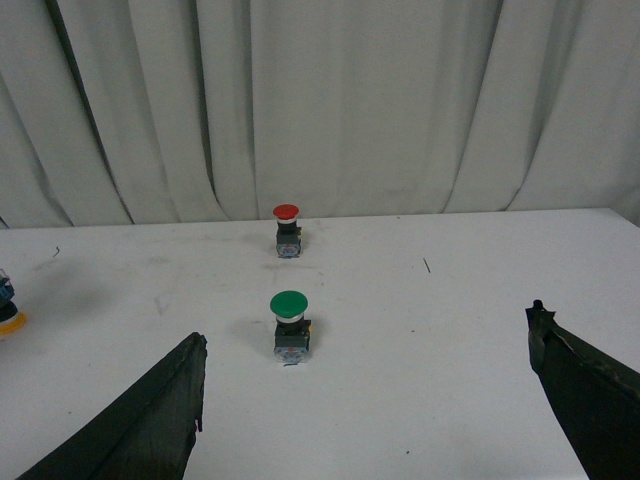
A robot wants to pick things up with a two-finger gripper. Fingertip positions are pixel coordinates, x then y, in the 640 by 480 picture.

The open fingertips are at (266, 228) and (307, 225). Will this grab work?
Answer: Yes

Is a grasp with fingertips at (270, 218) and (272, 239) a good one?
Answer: No

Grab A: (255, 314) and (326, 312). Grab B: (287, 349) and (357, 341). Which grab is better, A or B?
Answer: A

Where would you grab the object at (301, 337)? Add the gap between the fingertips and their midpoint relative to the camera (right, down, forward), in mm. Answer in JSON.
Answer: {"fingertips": [[263, 324], [318, 322]], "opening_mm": 58, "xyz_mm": [-32, 83, 421]}

